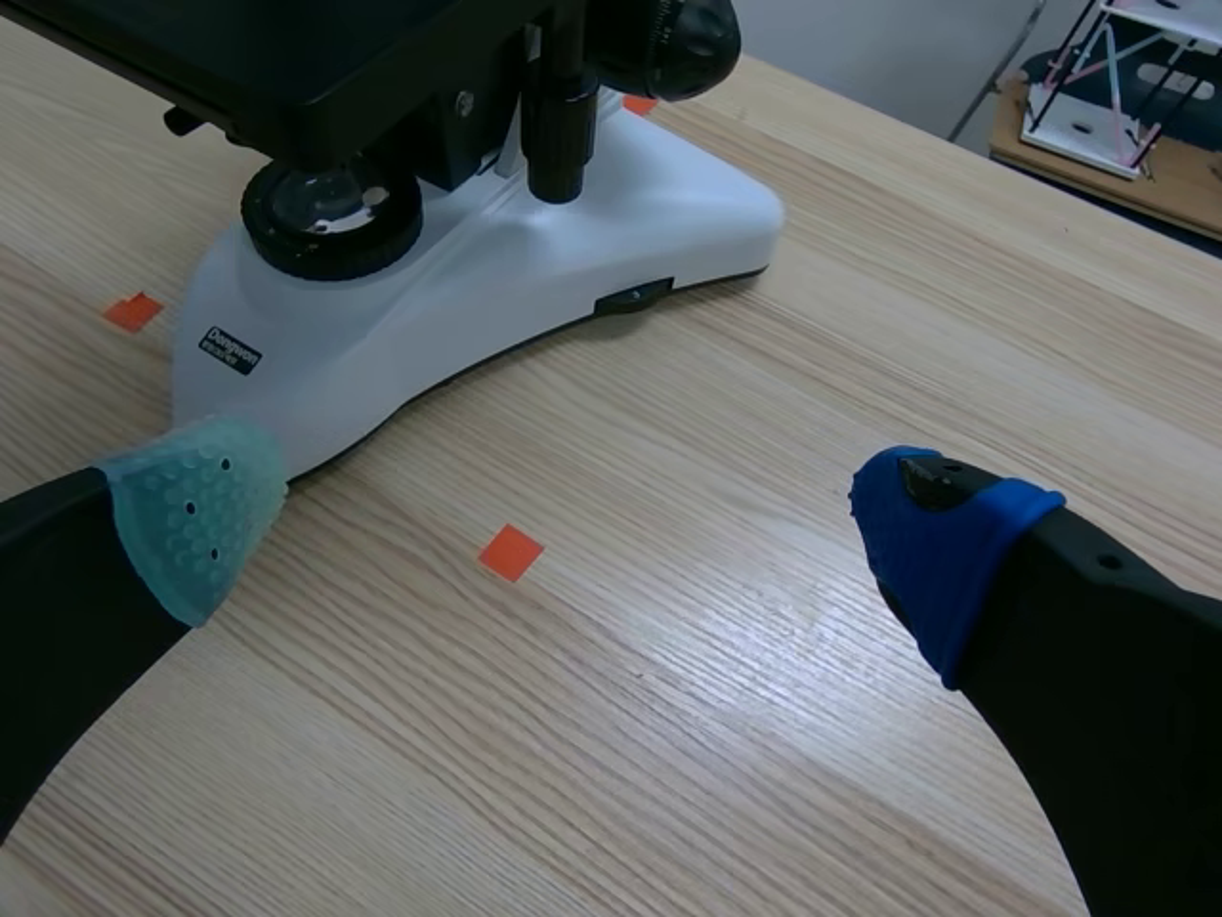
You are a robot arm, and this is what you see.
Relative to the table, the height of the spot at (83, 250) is 0 inches.
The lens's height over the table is 11 inches.
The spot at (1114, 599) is 9 inches above the table.
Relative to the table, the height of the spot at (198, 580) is 7 inches.
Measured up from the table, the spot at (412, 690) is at 0 inches.
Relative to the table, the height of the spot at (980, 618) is 8 inches.
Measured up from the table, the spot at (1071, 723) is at 8 inches.
